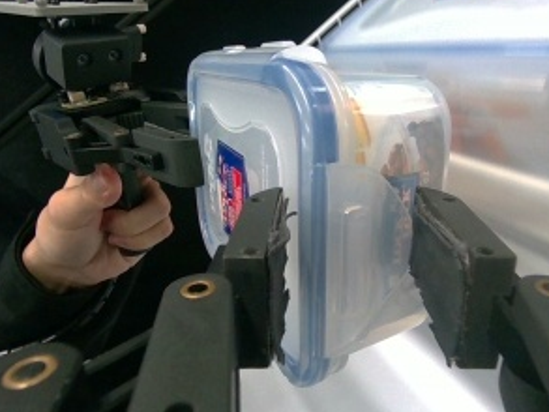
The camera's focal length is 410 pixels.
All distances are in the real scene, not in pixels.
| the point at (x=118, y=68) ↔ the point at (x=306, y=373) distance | 229 millimetres |
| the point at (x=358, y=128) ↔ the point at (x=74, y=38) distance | 210 millimetres |
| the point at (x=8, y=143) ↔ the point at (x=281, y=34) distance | 754 millimetres |
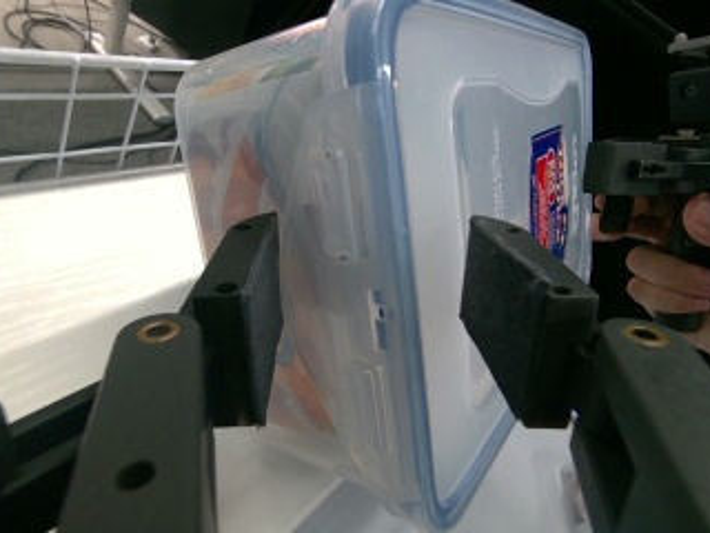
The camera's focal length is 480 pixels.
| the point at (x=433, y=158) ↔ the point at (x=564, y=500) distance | 490 millimetres |
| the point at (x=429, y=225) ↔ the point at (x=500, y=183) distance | 60 millimetres |
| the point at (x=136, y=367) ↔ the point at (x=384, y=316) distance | 62 millimetres |
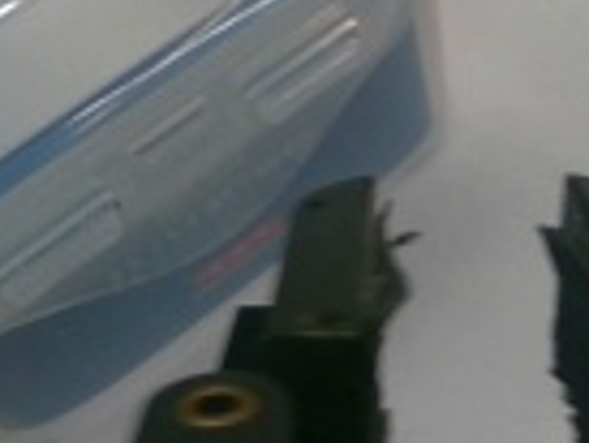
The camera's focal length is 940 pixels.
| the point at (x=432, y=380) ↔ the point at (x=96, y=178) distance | 73 millimetres |
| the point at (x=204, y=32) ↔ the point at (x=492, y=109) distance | 82 millimetres |
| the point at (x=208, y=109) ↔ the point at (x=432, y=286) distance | 64 millimetres |
